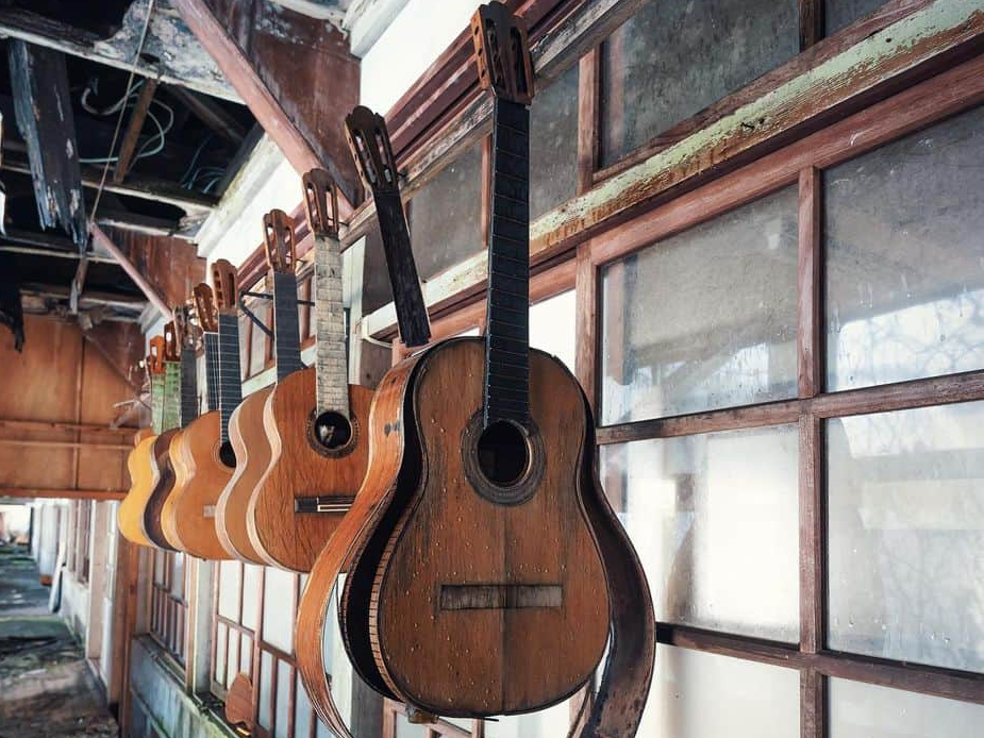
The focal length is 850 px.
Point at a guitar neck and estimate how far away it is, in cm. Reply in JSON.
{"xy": [509, 270], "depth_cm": 121.7}
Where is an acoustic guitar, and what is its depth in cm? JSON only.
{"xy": [492, 502], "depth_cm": 115.4}
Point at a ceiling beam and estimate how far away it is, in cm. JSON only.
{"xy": [229, 16], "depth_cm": 218.9}
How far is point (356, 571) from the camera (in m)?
1.12
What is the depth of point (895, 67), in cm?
107.2
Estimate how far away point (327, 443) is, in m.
1.74
